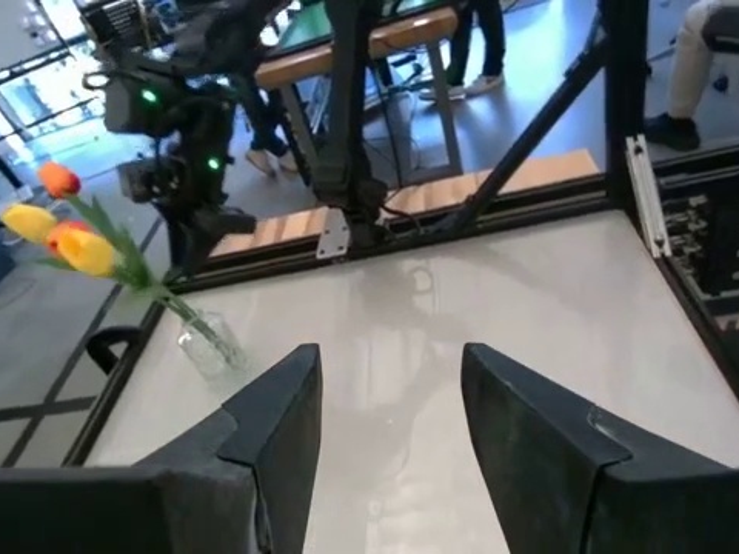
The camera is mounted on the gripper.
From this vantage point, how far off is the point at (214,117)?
Looking through the camera, the point at (214,117) is about 492 mm away.
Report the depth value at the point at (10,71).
From the look of it, the point at (10,71) is 3943 mm from the camera.
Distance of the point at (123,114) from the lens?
The point at (123,114) is at a depth of 442 mm.
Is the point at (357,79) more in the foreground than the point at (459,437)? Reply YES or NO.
NO.
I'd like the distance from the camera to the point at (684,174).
The distance between the lens and the point at (684,174) is 689 mm.
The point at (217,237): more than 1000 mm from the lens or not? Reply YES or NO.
NO.
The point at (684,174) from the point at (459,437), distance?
The distance from the point at (684,174) to the point at (459,437) is 481 mm.
